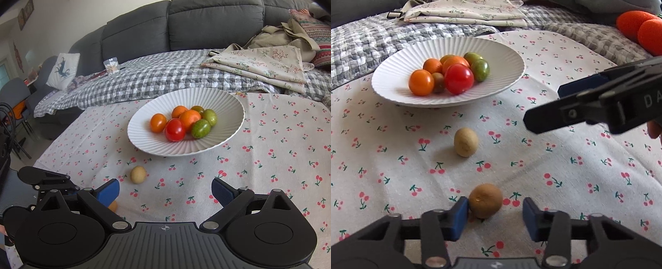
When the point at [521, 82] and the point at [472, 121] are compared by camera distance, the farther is the point at [521, 82].
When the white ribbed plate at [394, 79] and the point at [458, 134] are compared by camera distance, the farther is the white ribbed plate at [394, 79].
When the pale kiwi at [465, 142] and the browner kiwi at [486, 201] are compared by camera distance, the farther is the pale kiwi.
